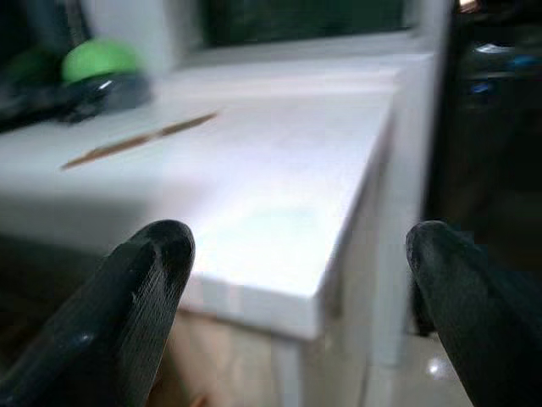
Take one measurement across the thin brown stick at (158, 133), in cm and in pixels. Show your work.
Actual size ≈ 23.9 cm
Edge pixels: (64, 164), (217, 115)
Size in pixels = √((217 - 64)² + (164 - 115)²) = 161 px
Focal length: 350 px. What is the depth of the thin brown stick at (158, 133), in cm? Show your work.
Distance = focal length · actual size / size in pixels = 350 · 23.9 / 161 = 52.0 cm
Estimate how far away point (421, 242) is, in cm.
9.5
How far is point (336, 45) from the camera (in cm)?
80.7
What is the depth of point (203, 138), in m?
0.479
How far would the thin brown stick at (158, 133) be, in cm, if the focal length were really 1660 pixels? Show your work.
Distance = focal length · actual size / size in pixels = 1660 · 23.9 / 161 = 246.4 cm
